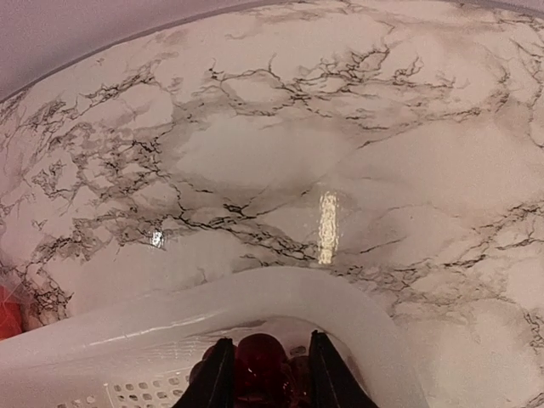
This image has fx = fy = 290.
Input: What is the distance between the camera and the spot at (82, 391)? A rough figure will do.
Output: 0.18 meters
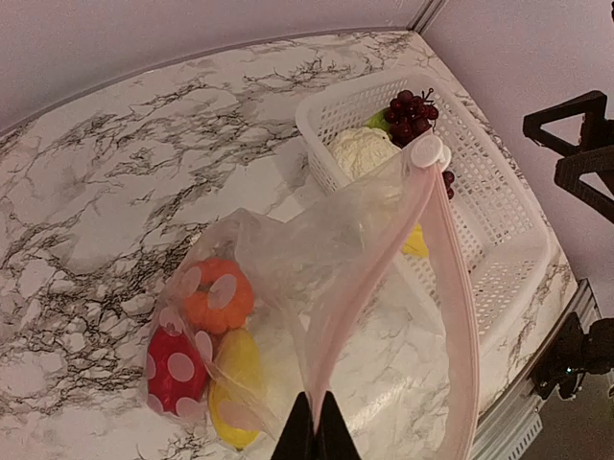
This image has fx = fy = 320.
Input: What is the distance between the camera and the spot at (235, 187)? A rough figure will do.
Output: 0.40 meters
